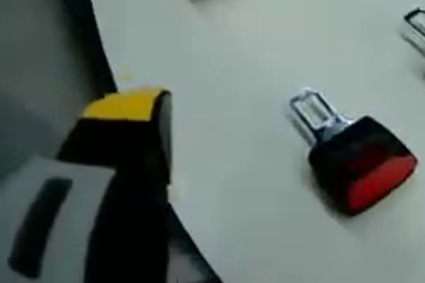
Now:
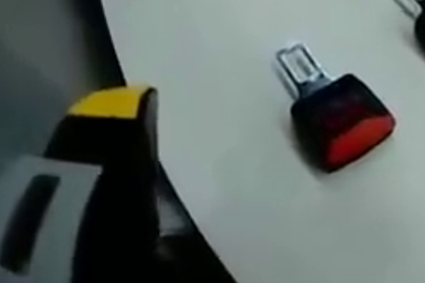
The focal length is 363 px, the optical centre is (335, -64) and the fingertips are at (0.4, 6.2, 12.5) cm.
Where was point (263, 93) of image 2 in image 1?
[279, 141]
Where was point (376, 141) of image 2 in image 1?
[397, 182]
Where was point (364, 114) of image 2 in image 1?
[384, 155]
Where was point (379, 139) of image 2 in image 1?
[401, 180]
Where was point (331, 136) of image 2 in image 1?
[351, 180]
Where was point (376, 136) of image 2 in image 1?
[397, 177]
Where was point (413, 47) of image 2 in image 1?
out of view
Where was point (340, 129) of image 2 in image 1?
[360, 172]
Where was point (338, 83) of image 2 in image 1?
[355, 126]
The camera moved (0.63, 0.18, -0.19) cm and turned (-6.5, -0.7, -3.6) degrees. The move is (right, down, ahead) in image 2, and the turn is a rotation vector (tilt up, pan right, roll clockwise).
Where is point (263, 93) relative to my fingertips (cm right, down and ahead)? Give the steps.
Match in image 1: (279, 141)
Lens distortion: too large to triangulate
Depth ≈ 22.1 cm
Right of the camera ≈ -4.8 cm
Down from the camera ≈ 10.4 cm
From the fingertips = (right, down, depth) - fingertips = (-4.8, 10.4, 22.1) - (0.4, 6.2, 12.5) = (-5.2, 4.2, 9.6) cm
Between the fingers? no
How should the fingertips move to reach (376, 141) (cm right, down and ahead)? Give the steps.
Match in image 1: (397, 182)
Lens distortion: too large to triangulate
Depth ≈ 18.6 cm
Right of the camera ≈ 2.4 cm
Down from the camera ≈ 11.9 cm
From the fingertips = (right, down, depth) - fingertips = (2.4, 11.9, 18.6) - (0.4, 6.2, 12.5) = (2.0, 5.7, 6.1) cm
Between the fingers? no
